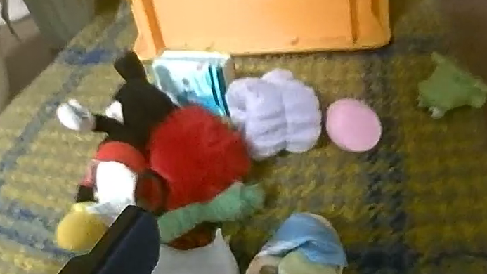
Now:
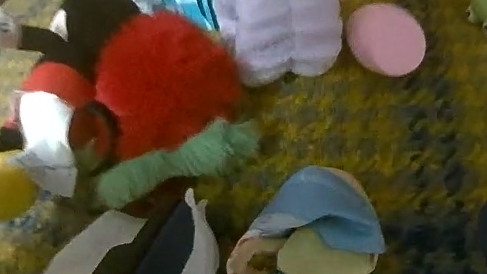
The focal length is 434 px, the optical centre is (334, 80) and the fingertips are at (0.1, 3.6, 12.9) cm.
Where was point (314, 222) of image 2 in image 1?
[301, 245]
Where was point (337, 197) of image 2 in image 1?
[316, 231]
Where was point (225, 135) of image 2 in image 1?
[241, 193]
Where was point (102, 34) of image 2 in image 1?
[151, 122]
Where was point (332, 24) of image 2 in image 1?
[313, 115]
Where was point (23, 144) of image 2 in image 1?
[97, 197]
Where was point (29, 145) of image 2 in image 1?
[104, 199]
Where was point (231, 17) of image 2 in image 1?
[241, 110]
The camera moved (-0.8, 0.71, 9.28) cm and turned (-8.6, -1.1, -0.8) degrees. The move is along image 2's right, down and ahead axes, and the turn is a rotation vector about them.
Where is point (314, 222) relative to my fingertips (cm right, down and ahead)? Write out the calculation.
Same point in image 1: (301, 245)
Lens distortion: too large to triangulate
Estimated depth ≈ 14.5 cm
Right of the camera ≈ -0.7 cm
Down from the camera ≈ 4.9 cm
From the fingertips = (right, down, depth) - fingertips = (-0.7, 4.9, 14.5) - (0.1, 3.6, 12.9) = (-0.8, 1.3, 1.6) cm
Between the fingers? maybe
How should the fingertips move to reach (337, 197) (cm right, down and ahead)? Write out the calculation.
Same point in image 1: (316, 231)
Lens distortion: too large to triangulate
Estimated depth ≈ 14.7 cm
Right of the camera = (x - centre x) × depth / focal length = (337 - 334) × 14.7 / 434 = 0.1 cm
Down from the camera = (y - centre y) × depth / focal length = (197 - 80) × 14.7 / 434 = 4.0 cm
From the fingertips = (right, down, depth) - fingertips = (0.1, 4.0, 14.7) - (0.1, 3.6, 12.9) = (0.0, 0.4, 1.8) cm
Between the fingers? no
